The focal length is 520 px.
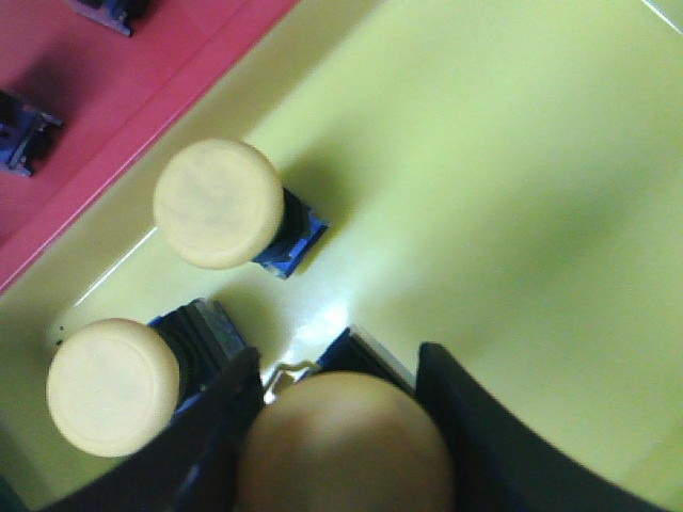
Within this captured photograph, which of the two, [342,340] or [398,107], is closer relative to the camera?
[342,340]

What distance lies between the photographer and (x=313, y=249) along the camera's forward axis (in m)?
0.222

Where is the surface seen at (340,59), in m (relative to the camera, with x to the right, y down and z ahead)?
(0.001, -0.080, 0.227)

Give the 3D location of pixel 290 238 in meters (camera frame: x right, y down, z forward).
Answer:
(-0.017, -0.002, 0.191)

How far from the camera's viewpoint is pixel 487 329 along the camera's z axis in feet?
0.687

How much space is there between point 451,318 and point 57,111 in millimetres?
199

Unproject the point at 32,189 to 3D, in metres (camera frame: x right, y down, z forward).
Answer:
(-0.139, -0.025, 0.241)

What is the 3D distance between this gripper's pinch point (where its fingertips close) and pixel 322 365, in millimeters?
38

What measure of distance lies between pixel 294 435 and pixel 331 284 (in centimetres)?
13.0

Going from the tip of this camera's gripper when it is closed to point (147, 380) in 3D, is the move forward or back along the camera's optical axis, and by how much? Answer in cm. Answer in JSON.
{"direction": "forward", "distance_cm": 3.2}

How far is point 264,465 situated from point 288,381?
0.435 feet

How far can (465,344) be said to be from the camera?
0.689 feet

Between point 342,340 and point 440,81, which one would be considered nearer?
point 342,340

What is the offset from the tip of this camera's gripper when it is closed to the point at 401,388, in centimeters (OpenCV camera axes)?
(1.5, 0.9, 3.1)

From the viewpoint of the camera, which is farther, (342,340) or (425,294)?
(425,294)

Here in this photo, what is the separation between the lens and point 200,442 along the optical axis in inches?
3.03

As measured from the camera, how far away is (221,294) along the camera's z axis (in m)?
0.226

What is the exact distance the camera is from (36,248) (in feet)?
0.675

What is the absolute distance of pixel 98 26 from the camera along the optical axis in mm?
245

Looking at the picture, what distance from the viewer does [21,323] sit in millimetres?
223

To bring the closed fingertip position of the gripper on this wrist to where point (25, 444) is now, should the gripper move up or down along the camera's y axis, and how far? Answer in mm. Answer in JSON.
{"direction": "down", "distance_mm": 44}

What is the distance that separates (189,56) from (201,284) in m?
0.103

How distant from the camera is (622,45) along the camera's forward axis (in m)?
0.211

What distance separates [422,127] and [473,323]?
0.083 metres

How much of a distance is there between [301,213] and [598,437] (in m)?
0.140
